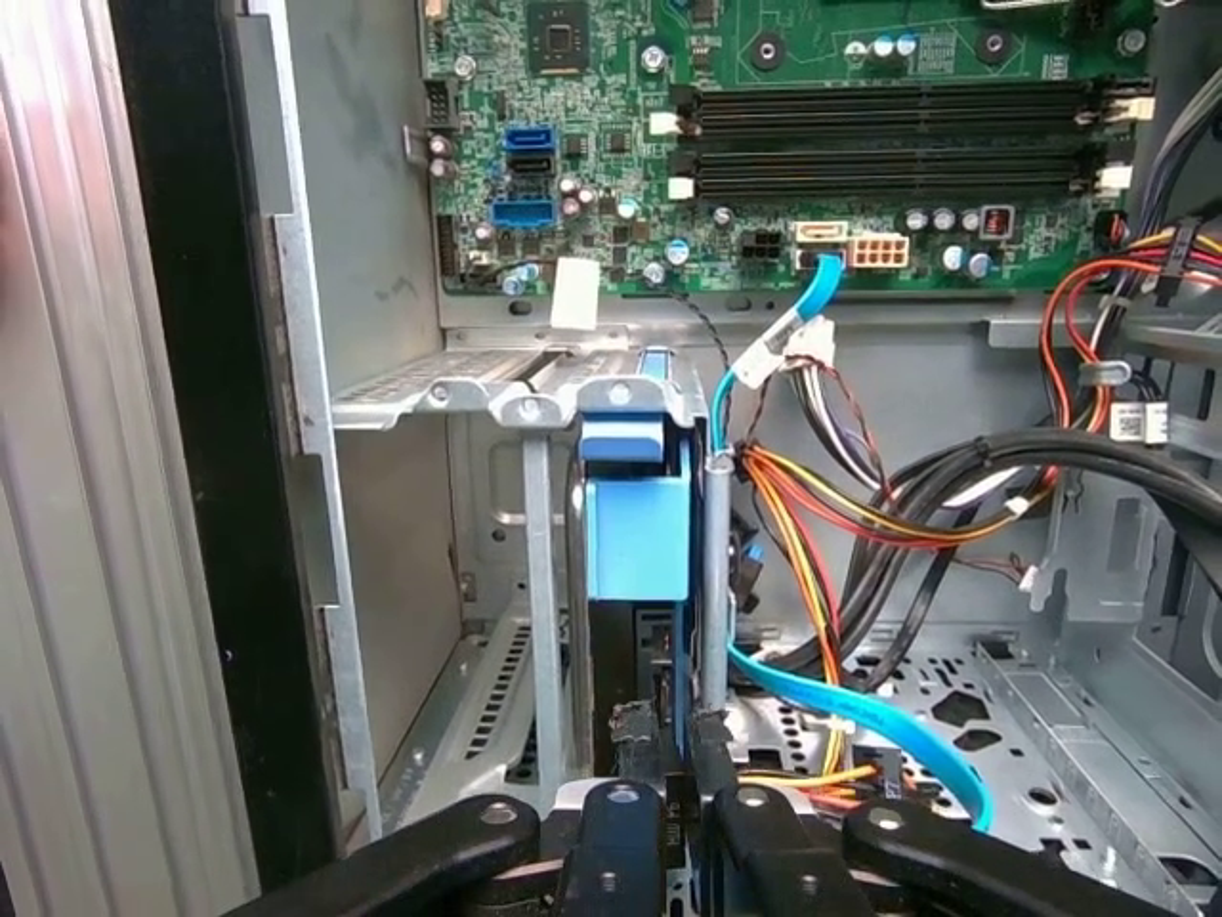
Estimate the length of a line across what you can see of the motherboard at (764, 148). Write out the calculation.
Physical span: about 23.3 cm
Opposite edges: (428, 148), (1131, 148)
Span in pixels = 1131 - 428 = 703 px
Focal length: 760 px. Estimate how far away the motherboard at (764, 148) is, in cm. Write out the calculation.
Depth = focal length * physical span / span in pixels = 760 * 23.3 / 703 = 25.2 cm
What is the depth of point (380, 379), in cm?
22.2
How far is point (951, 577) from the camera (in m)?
0.317
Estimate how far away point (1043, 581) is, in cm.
25.5
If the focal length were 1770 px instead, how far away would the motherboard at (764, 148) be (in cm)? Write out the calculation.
Depth = focal length * physical span / span in pixels = 1770 * 23.3 / 703 = 58.7 cm
